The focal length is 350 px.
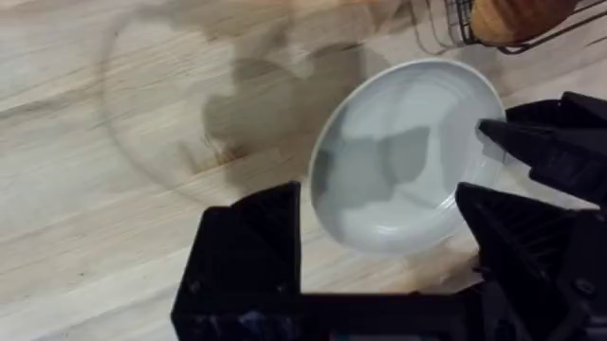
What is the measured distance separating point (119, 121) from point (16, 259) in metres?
0.212

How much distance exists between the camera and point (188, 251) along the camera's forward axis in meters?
0.470

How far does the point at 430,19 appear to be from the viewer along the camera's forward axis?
1.516ft

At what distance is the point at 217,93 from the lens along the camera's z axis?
424 mm

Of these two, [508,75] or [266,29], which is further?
[508,75]

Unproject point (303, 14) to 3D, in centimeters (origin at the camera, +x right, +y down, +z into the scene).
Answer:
(0.4, -19.5, 42.2)

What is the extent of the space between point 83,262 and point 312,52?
396 millimetres

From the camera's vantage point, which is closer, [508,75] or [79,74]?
[79,74]

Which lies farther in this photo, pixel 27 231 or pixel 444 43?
pixel 444 43

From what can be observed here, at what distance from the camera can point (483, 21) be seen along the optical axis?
28.1cm

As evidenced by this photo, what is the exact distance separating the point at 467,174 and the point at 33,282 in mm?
516

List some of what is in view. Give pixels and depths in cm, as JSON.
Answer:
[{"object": "plate", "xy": [403, 156], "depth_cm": 29.3}]

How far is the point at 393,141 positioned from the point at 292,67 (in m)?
0.206

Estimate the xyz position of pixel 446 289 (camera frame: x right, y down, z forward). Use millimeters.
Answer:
(254, 201, 603)

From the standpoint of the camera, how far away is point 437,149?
296 mm

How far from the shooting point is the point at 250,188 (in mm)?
467

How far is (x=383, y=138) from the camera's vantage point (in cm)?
27.9

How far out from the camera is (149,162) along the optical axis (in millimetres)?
426
